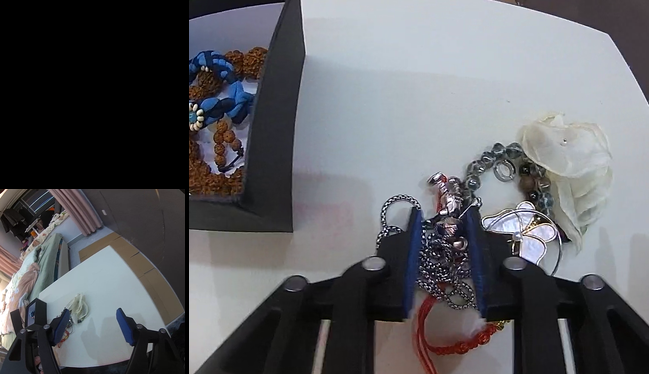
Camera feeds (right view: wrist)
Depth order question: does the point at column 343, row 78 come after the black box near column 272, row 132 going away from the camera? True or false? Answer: true
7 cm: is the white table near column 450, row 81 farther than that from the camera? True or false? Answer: true
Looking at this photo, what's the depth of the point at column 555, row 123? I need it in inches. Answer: 6.4 in
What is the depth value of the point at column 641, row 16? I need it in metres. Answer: 0.385 m
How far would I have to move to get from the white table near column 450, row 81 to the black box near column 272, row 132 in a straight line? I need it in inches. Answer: 4.7 in
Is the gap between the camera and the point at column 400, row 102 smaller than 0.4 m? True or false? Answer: true
